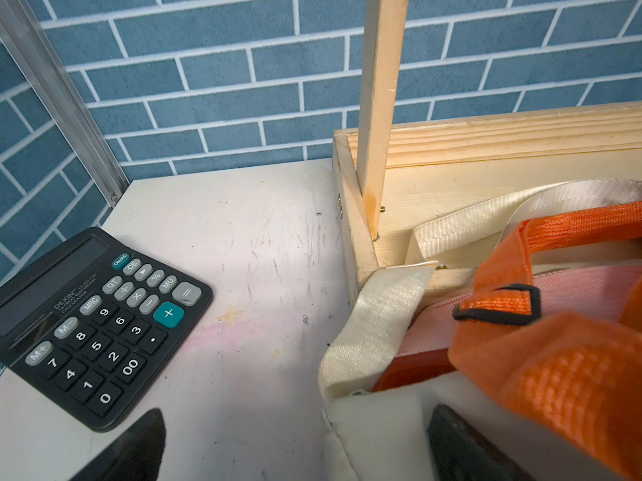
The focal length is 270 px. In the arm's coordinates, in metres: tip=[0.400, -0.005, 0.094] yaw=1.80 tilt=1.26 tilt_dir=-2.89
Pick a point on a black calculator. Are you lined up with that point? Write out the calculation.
Black calculator: pixel (87, 324)
Where the gripper would land, going straight down: (308, 463)
Error right in the image ≈ -0.166 m
Error up in the image ≈ 0.082 m
Image right, in the arm's axes = (cos(yaw), sin(yaw)) = (cos(1.80), sin(1.80)) = (-0.227, 0.974)
Image up, in the arm's axes = (-sin(yaw), cos(yaw)) = (-0.974, -0.227)
Move = error right × image right + error up × image up = -0.166 × (-0.227, 0.974) + 0.082 × (-0.974, -0.227) = (-0.042, -0.180) m
New position = tip + move = (0.400, -0.005) + (-0.042, -0.180) = (0.358, -0.185) m
Distance to move = √((-0.042)² + (-0.180)²) = 0.185 m
Lined up (within 0.02 m)? 0.185 ≥ 0.02, so no
